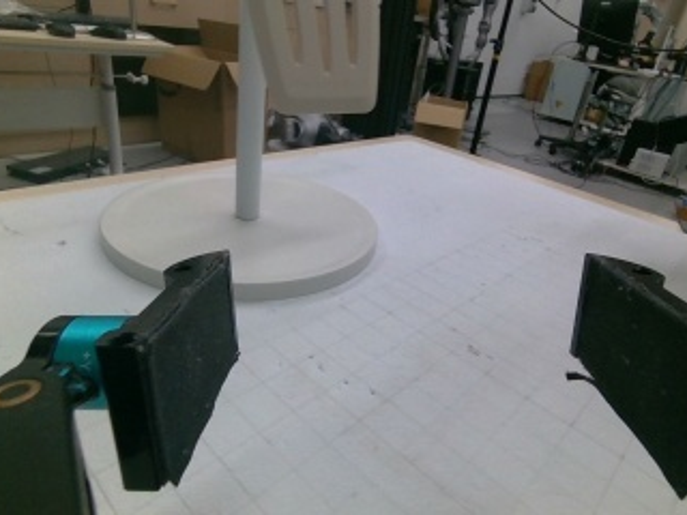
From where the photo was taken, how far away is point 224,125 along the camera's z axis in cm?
216.6

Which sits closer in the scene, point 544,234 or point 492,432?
point 492,432

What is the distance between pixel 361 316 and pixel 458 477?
116 mm

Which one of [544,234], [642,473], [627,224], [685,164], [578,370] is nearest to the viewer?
[642,473]

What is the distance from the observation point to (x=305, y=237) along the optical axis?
352mm

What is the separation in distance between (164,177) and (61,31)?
4.098ft

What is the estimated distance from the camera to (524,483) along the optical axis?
194 mm

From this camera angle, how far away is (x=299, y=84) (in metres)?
0.278

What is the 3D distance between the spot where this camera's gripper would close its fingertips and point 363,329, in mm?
168

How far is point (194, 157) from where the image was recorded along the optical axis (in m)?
2.386

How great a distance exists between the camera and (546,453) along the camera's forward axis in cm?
20.9

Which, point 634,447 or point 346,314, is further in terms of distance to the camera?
point 346,314

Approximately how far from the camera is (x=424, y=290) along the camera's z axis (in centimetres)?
32.4

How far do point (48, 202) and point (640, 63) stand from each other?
13.204ft

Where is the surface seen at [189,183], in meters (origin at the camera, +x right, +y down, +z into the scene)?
(-0.137, -0.066, 0.421)

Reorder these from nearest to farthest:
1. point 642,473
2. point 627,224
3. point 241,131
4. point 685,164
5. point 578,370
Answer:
1. point 642,473
2. point 578,370
3. point 241,131
4. point 627,224
5. point 685,164

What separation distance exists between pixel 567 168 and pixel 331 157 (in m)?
3.047

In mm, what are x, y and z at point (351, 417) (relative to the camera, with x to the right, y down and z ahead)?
(4, 74, 217)

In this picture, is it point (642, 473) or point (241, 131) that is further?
point (241, 131)

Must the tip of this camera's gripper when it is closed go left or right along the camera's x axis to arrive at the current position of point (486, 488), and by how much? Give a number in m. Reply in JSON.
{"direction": "right", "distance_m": 0.046}

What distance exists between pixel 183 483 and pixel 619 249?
0.419 m

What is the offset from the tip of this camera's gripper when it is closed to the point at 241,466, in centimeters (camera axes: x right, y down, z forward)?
(-5.4, 7.6, 7.4)

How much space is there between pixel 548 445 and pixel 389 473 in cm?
8.0

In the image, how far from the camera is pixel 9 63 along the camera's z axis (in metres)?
1.810

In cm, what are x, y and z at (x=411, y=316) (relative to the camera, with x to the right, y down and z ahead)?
(4.3, 3.7, 29.4)

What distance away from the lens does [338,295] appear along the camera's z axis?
12.12 inches

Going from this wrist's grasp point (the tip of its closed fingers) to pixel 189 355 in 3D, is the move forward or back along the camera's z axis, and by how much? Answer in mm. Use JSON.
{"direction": "back", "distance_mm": 31}
